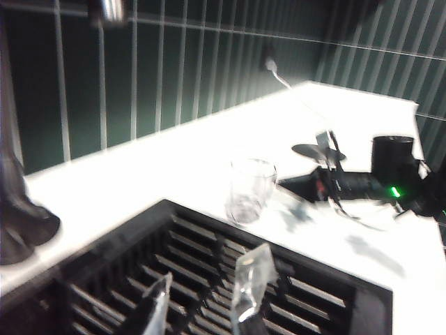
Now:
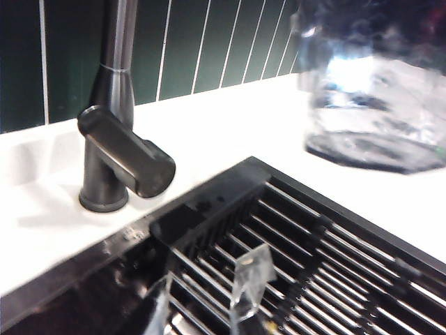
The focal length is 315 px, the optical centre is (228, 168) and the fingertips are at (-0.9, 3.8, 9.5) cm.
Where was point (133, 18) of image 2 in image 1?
[10, 118]
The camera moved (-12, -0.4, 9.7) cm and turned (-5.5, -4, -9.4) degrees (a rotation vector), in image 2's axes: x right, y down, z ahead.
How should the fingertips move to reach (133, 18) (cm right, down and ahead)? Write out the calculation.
Same point in image 1: (10, 118)
Lens distortion: small
With the camera's turn undone = (10, 118) rotated by (5.5, 4, 9.4) degrees = (49, 57)
Shift in x = 49 - 133 = -84 px
Pixels from centre = 49 - 228 = -179 px
Depth = (focal length * move right - pixels from centre * move ahead) / shift = (315 * (-12) - (-179) * 9.7) / (-84) = (-3780 - (-1736.3)) / (-84) = -2043.7 / (-84) = 24.3 cm
Right of the camera ~ -7.3 cm
Down from the camera ~ -11.4 cm
Offset = (right, down, depth) - fingertips = (-7.3, -11.4, 24.3) - (-0.9, 3.8, 9.5) = (-6.4, -15.2, 14.8) cm
Would closing now pinch that exact spot? no
